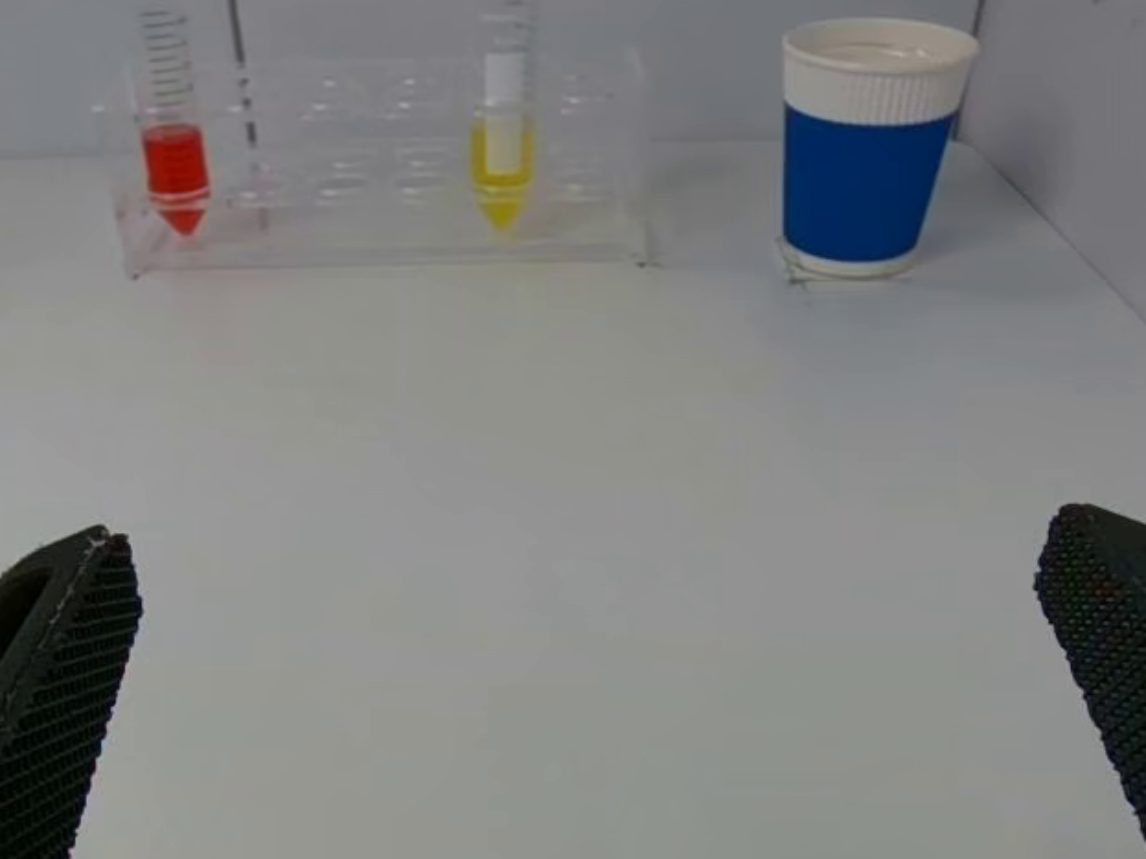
The real-world length of the blue paper cup comes to approximately 10.8 cm.
The real-world width of the blue paper cup is close to 6.2 cm.
The range from the camera to the blue paper cup is 45.7 cm.
